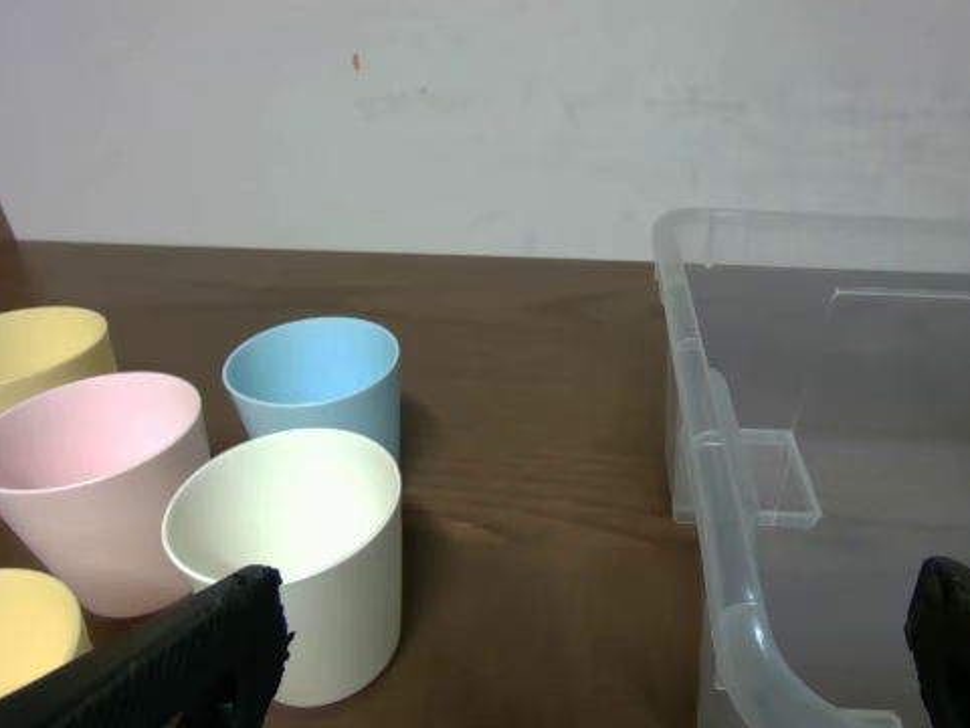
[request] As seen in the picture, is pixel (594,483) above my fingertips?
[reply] Yes.
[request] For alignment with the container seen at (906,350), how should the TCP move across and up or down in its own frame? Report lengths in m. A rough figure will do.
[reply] Move 0.18 metres right and 0.08 metres down.
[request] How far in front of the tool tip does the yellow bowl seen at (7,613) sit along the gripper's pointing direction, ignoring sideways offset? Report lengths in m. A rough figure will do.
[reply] 0.07 metres along the approach axis.
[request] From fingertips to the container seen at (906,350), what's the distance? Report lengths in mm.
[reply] Distance is 317 millimetres.
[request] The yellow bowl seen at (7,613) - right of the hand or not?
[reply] no
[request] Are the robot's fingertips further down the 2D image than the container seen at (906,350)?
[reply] Yes.
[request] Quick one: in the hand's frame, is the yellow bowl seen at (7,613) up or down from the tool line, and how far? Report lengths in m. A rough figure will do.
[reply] Shift 0.08 metres down.
